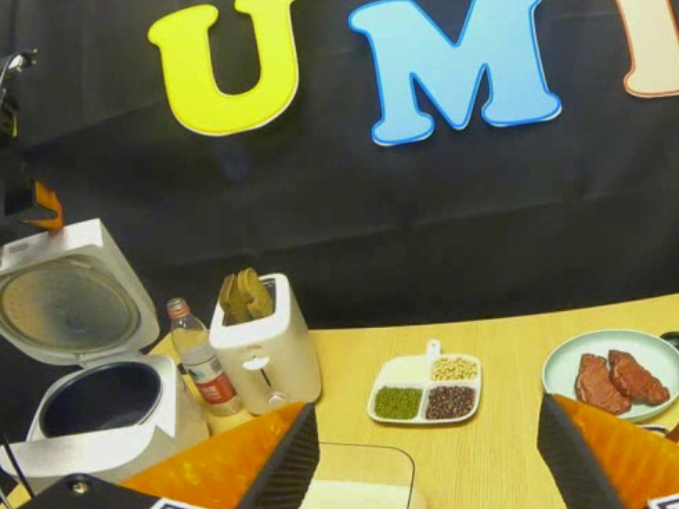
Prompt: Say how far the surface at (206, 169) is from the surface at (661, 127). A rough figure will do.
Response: 852 millimetres

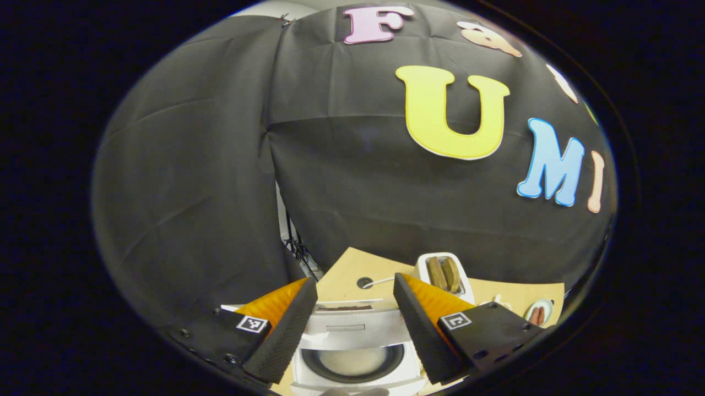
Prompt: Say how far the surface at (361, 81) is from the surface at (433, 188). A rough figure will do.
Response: 331 millimetres

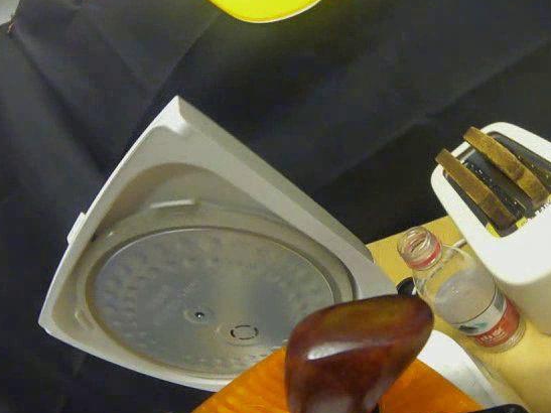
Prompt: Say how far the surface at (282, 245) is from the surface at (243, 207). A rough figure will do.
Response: 33 millimetres

